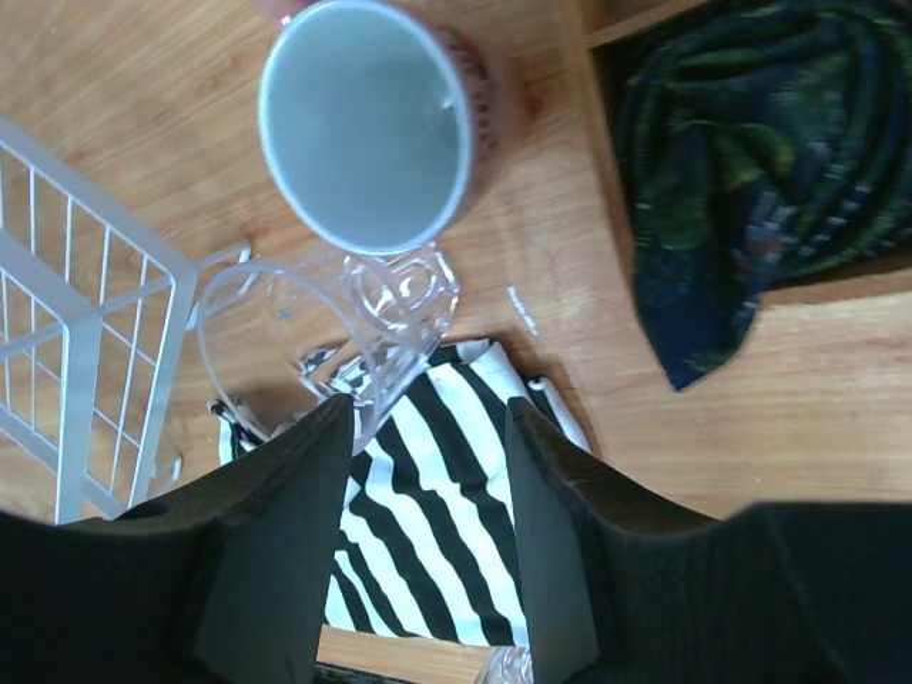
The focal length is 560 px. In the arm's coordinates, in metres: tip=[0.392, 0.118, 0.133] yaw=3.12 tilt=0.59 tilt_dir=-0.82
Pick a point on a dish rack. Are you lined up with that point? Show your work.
Dish rack: at (64, 295)
Going straight down, the gripper lands at: (548, 277)
Error right in the picture ~ -0.170 m
Error up in the picture ~ 0.001 m
Picture right, in the arm's axes = (cos(yaw), sin(yaw)) = (cos(3.12), sin(3.12)) = (-1.000, 0.022)
Picture up, in the arm's axes = (-sin(yaw), cos(yaw)) = (-0.022, -1.000)
Move = error right * picture right + error up * picture up = -0.170 * (-1.000, 0.022) + 0.001 * (-0.022, -1.000) = (0.170, -0.005) m
Goal = tip + move = (0.392, 0.118) + (0.170, -0.005) = (0.562, 0.113) m
Distance to move = sqrt(0.170**2 + (-0.005)**2) = 0.170 m
Lined up (within 0.02 m)? 0.170 >= 0.02, so no
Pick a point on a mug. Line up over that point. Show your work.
Mug: at (394, 120)
Going straight down, the gripper lands at: (548, 277)
Error right in the picture ~ -0.056 m
Error up in the picture ~ 0.066 m
Picture right, in the arm's axes = (cos(yaw), sin(yaw)) = (cos(3.12), sin(3.12)) = (-1.000, 0.022)
Picture up, in the arm's axes = (-sin(yaw), cos(yaw)) = (-0.022, -1.000)
Move = error right * picture right + error up * picture up = -0.056 * (-1.000, 0.022) + 0.066 * (-0.022, -1.000) = (0.055, -0.067) m
Goal = tip + move = (0.392, 0.118) + (0.055, -0.067) = (0.447, 0.051) m
Distance to move = sqrt(0.055**2 + (-0.067)**2) = 0.087 m
Lined up before moving (within 0.02 m)? 0.087 >= 0.02, so no
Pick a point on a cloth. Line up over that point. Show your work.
Cloth: at (764, 131)
Going straight down, the gripper lands at: (548, 277)
Error right in the picture ~ 0.067 m
Error up in the picture ~ 0.070 m
Picture right, in the arm's axes = (cos(yaw), sin(yaw)) = (cos(3.12), sin(3.12)) = (-1.000, 0.022)
Picture up, in the arm's axes = (-sin(yaw), cos(yaw)) = (-0.022, -1.000)
Move = error right * picture right + error up * picture up = 0.067 * (-1.000, 0.022) + 0.070 * (-0.022, -1.000) = (-0.069, -0.069) m
Goal = tip + move = (0.392, 0.118) + (-0.069, -0.069) = (0.323, 0.049) m
Distance to move = sqrt((-0.069)**2 + (-0.069)**2) = 0.098 m
Lined up before moving (within 0.02 m)? 0.098 >= 0.02, so no
